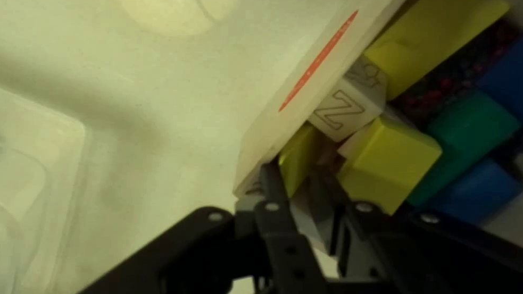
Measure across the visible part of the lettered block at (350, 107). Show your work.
Physical size ~ 3.9 cm
Edges: (327, 135), (382, 71)
Size in the image = sqrt((382 - 327)**2 + (135 - 71)**2) = 84 px
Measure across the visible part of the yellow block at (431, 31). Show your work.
Physical size ~ 2.9 cm
Edges: (412, 5), (450, 55)
Size in the image = sqrt((450 - 412)**2 + (55 - 5)**2) = 63 px
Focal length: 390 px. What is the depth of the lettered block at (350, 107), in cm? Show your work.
Depth = focal length * physical size / size in the image = 390 * 3.9 / 84 = 18.1 cm
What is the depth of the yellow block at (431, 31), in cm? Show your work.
Depth = focal length * physical size / size in the image = 390 * 2.9 / 63 = 18.0 cm
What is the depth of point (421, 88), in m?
0.196
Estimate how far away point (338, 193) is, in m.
0.141
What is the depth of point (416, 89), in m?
0.196
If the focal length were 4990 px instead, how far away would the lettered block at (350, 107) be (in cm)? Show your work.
Depth = focal length * physical size / size in the image = 4990 * 3.9 / 84 = 231.7 cm
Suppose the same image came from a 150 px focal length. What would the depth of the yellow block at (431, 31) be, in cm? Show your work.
Depth = focal length * physical size / size in the image = 150 * 2.9 / 63 = 6.9 cm
